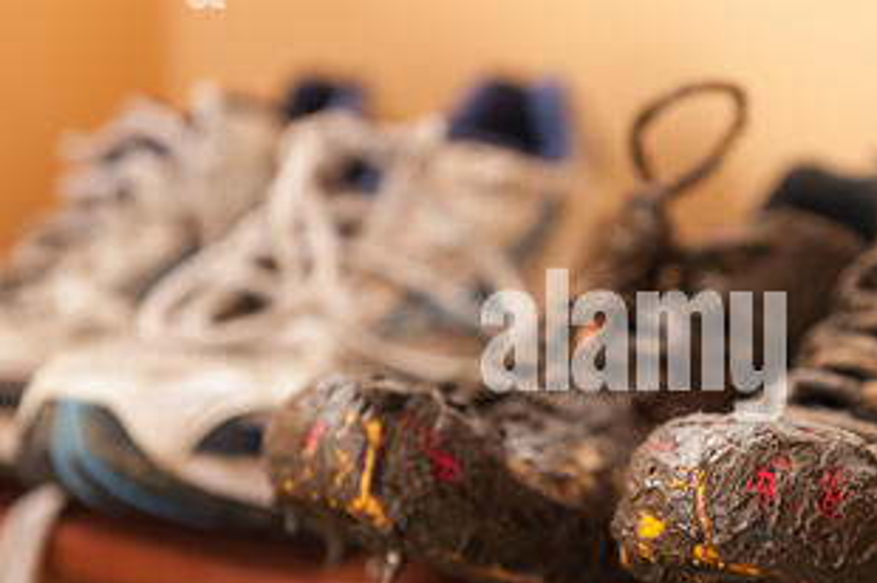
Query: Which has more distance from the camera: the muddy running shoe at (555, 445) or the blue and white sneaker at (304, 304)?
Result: The blue and white sneaker.
